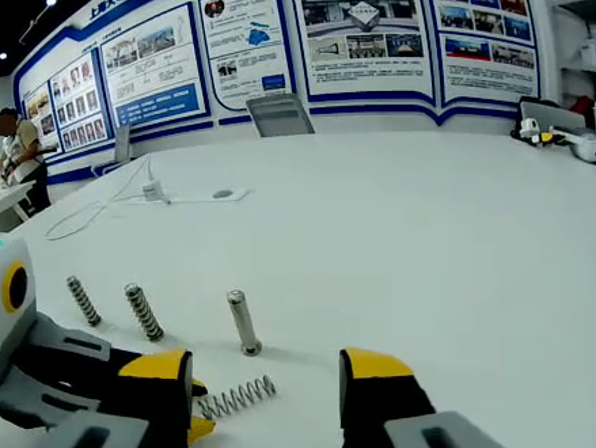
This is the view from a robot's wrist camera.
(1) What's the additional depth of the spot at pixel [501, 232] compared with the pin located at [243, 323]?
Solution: 0.4 feet
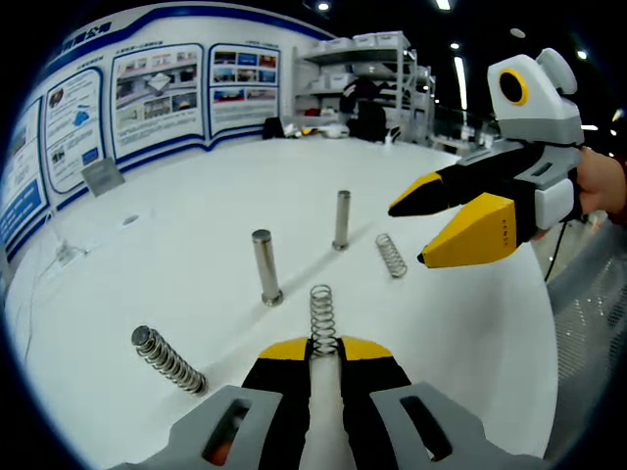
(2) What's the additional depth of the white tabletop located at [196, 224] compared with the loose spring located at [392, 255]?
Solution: 0.2 feet
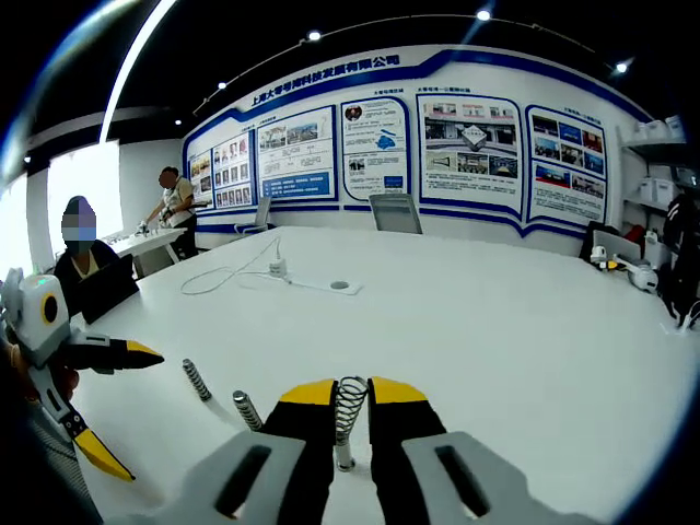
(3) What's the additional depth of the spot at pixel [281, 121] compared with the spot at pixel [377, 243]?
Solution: 4.6 feet
